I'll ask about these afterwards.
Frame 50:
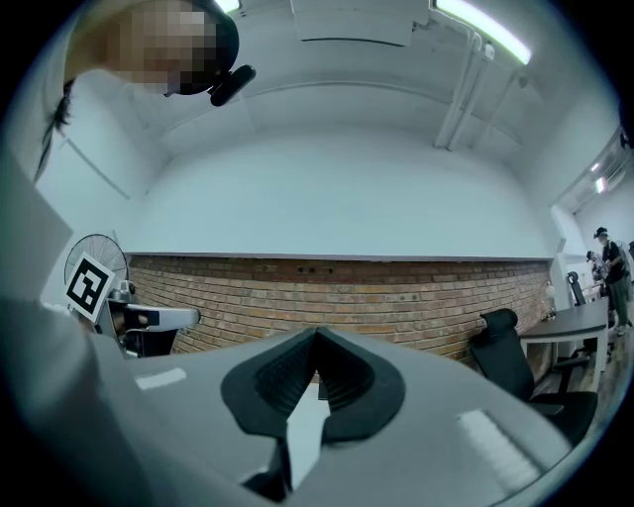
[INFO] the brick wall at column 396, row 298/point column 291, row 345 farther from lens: the brick wall at column 396, row 298
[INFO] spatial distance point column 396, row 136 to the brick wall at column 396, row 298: 178 centimeters
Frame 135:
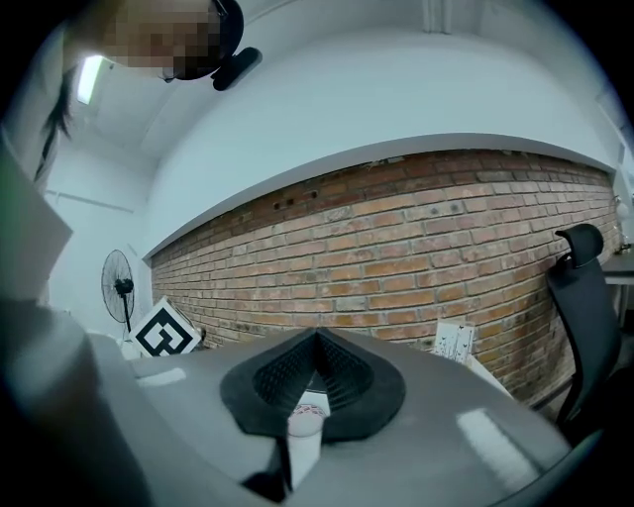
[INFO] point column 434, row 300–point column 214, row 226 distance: 124 centimeters
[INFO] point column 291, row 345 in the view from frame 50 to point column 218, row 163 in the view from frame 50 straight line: 199 centimeters
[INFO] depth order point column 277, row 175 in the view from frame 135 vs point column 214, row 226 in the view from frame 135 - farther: point column 214, row 226 in the view from frame 135
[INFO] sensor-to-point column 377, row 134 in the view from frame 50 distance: 137 centimeters
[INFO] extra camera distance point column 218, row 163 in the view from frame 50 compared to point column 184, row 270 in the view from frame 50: 31 centimeters
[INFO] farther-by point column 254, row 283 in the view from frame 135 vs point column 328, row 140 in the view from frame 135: 23 centimeters
